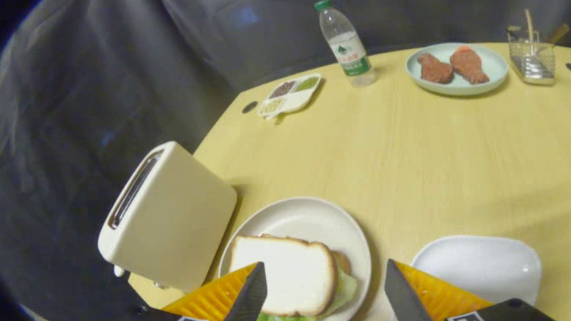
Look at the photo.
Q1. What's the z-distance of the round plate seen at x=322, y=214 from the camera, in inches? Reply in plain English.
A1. The round plate seen at x=322, y=214 sits 11.6 inches from the camera.

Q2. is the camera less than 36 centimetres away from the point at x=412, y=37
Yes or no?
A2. no

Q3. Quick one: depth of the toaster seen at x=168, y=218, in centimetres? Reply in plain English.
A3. Measured from the camera, the toaster seen at x=168, y=218 is 29.6 centimetres away.

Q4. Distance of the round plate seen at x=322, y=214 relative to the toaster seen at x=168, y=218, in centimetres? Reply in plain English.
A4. Straight-line distance, the toaster seen at x=168, y=218 to the round plate seen at x=322, y=214: 21.1 centimetres.

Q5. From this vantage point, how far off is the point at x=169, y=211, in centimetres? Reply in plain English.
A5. The point at x=169, y=211 has a depth from the camera of 29.8 centimetres.

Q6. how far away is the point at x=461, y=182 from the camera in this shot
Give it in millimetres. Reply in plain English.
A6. Looking through the camera, the point at x=461, y=182 is about 225 millimetres away.

